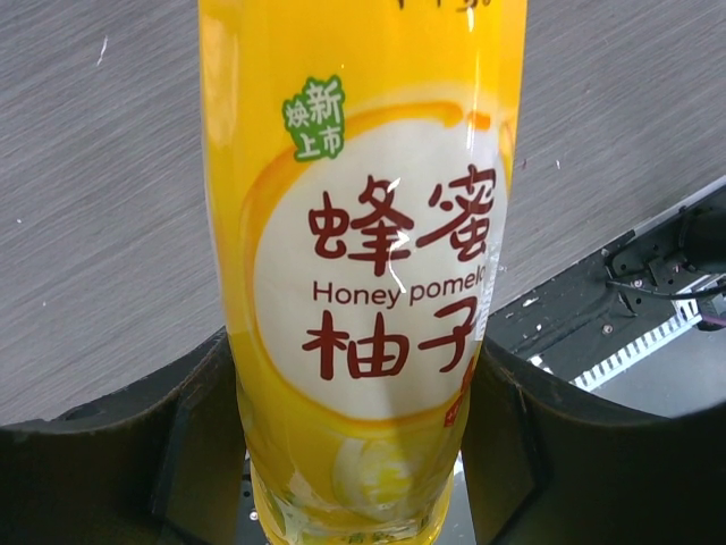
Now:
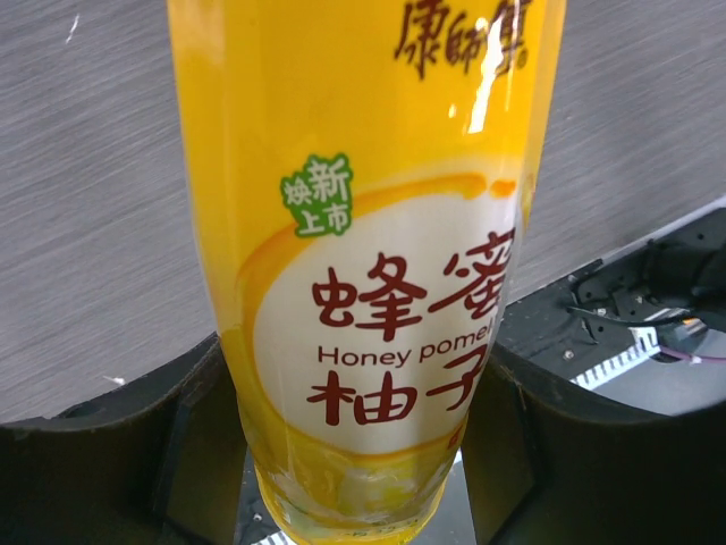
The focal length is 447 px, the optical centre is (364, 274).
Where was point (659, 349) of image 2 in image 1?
[701, 317]
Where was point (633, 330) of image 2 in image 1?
[673, 300]
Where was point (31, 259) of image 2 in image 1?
[78, 273]
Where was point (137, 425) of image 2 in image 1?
on the gripper
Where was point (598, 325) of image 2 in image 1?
[635, 297]
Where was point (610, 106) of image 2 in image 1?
[630, 75]
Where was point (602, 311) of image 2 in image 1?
[639, 283]
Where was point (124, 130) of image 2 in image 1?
[156, 142]
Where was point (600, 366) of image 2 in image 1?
[641, 338]
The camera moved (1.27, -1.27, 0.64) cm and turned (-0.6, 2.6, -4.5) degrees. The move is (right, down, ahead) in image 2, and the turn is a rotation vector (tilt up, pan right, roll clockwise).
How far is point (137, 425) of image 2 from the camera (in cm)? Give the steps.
Same point in image 1: it moves with the camera, so can't triangulate
Depth ≈ 6.8 cm
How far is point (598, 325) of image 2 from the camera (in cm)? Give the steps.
Same point in image 1: (635, 297)
Lens distortion: small
With the camera's turn undone = (635, 297) rotated by (0.6, -2.6, 4.5) degrees = (605, 312)
Disparity in y = 312 - 325 = -13 px
Pixels from centre = 312 - 274 = 38 px
Depth = (focal length × move down - pixels from centre × move ahead) / disparity = (447 × (-1.27) - 38 × 0.64) / (-13) = (-567.69 - 24.32) / (-13) = -592.01 / (-13) = 45.5 cm
